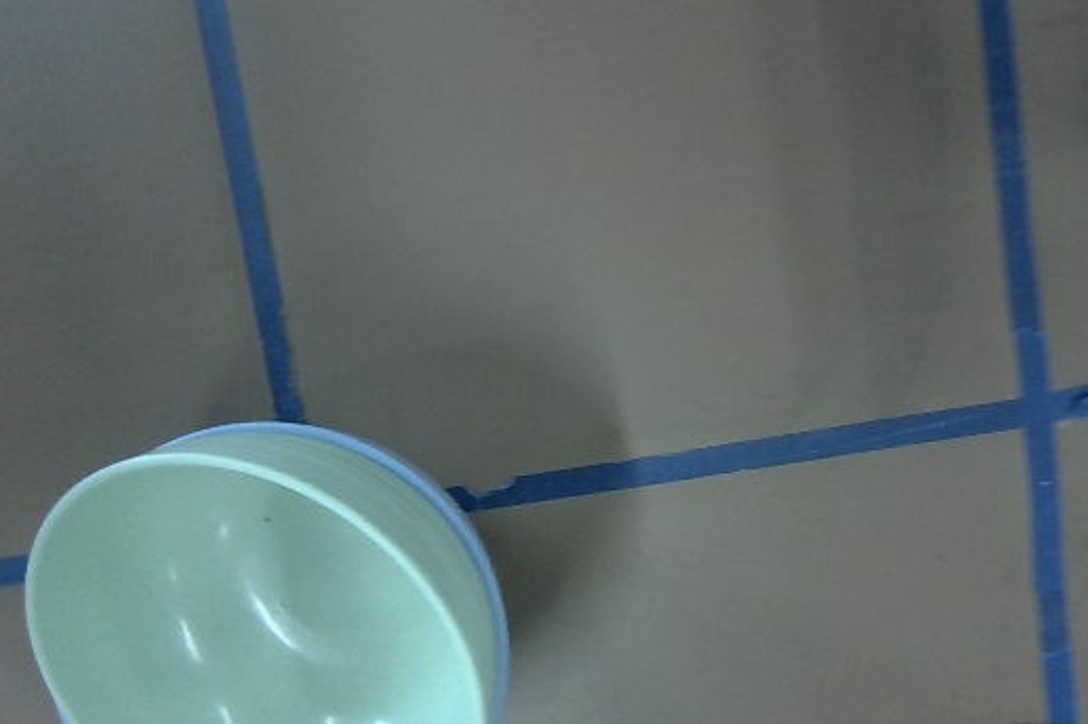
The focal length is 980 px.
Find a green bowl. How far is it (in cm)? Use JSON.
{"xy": [255, 598], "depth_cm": 32.5}
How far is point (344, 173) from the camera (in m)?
0.315
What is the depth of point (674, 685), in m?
0.336
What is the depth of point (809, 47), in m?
0.305
